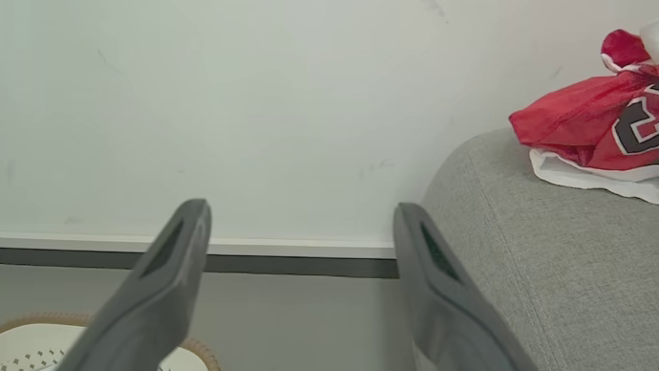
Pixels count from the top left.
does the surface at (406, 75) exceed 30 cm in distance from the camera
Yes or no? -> yes
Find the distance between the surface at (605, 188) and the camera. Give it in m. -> 0.357 m
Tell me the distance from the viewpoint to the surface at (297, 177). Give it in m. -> 0.696 m
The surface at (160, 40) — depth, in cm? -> 59.4 cm
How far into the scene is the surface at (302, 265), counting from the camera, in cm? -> 77.9 cm
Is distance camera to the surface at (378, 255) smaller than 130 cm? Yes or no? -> yes
